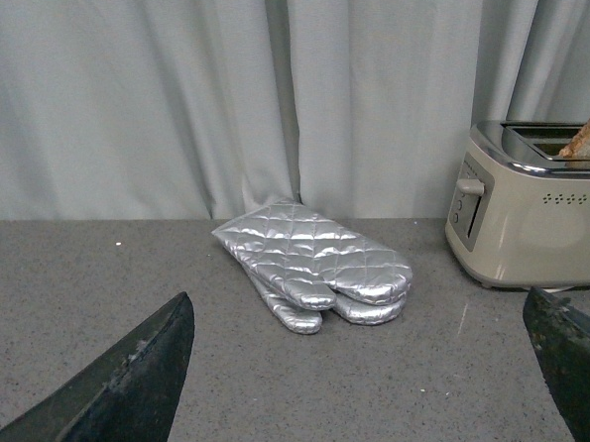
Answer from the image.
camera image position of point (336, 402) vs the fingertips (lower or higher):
Lower
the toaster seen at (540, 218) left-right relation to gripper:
Right
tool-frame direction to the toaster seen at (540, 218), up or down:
Down
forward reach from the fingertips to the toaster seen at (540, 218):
32.4 cm
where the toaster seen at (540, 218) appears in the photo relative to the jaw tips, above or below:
Above
